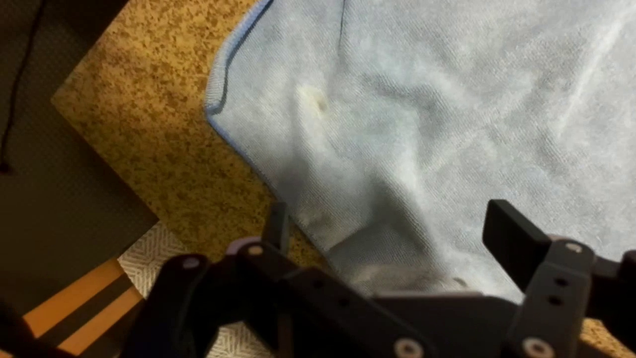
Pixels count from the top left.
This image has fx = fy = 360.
> camera to pixel (130, 81) distance pls
Answer in a sentence.
Its depth is about 32.0 cm.
> How far away does pixel (552, 144) sit from the point where this was shot? Answer in a sentence.
The camera is 27.8 cm from pixel (552, 144).
> Check: pixel (67, 287) nearer than 26 cm to camera?
no
> How far from the camera would you say pixel (208, 67) is? Answer in a sentence.
The depth is 30.7 cm.
> which is nearer, pixel (304, 107) or pixel (546, 253)
Answer in a sentence.
The nearer one is pixel (546, 253).
> Estimate how far pixel (612, 34) lies from pixel (552, 144) in the physical scene. Tell me briefly.
8.3 cm or so.
> the depth at pixel (612, 34)? Tell me briefly.
Estimated at 25.4 cm.
